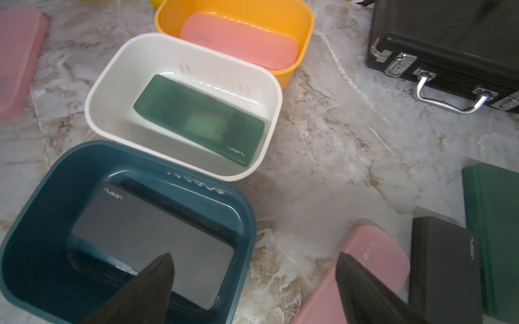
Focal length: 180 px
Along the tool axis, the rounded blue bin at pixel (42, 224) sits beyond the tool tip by 9.0 cm.
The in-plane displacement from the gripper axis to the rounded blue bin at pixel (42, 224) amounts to 24.5 cm left and 6.5 cm down.
